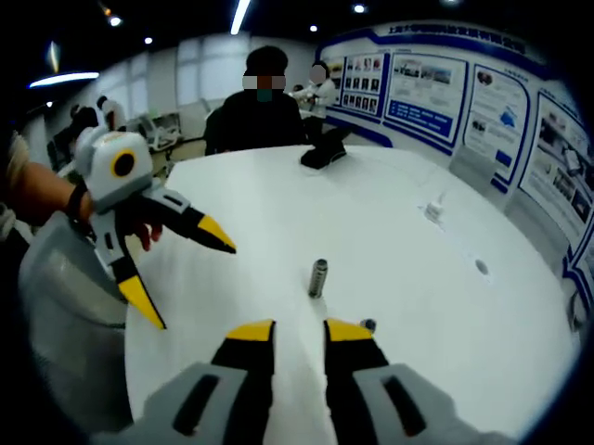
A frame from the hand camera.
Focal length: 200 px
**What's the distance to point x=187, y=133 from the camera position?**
Somewhere near 352.3 centimeters.

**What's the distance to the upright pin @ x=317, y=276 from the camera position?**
Somewhere near 19.9 centimeters.

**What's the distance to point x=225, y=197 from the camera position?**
Somewhere near 38.2 centimeters.

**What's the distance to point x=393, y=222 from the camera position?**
Somewhere near 35.2 centimeters.

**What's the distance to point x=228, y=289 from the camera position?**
Somewhere near 22.0 centimeters.

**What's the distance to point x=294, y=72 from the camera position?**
Somewhere near 337.0 centimeters.

